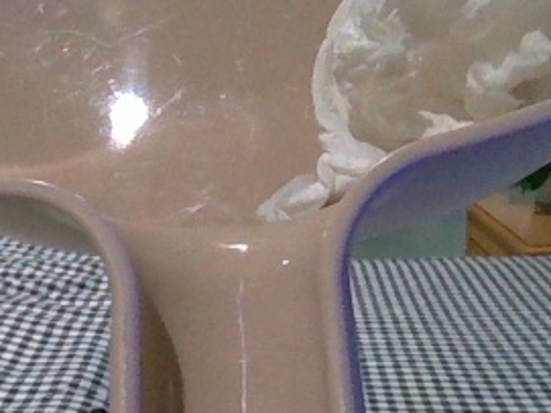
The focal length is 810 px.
Report the depth value at the trash located at <482, 13>. Round it. -> ~0.15m.
In this picture, how far from the camera is the surface at <53, 11>? Round it. -> ~0.19m.
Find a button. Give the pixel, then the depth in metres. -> This image doesn't seem to have a button in it.
